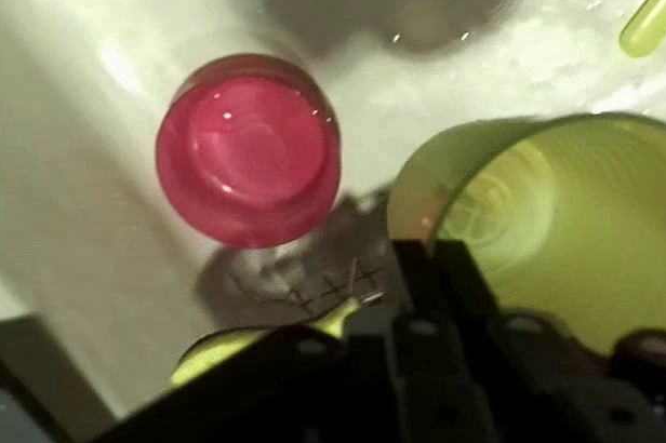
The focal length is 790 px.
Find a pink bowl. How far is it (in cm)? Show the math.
Location: (254, 149)
Edges: (248, 54), (248, 249)
Span in the image = 249 - 54 = 195 px
Actual span ≈ 13.0 cm
Depth = focal length * actual span / span in the image = 790 * 13.0 / 195 = 52.7 cm
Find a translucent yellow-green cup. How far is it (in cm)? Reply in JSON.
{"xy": [620, 245], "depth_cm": 22.3}
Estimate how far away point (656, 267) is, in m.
0.21
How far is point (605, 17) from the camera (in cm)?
47.7
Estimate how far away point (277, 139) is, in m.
0.54
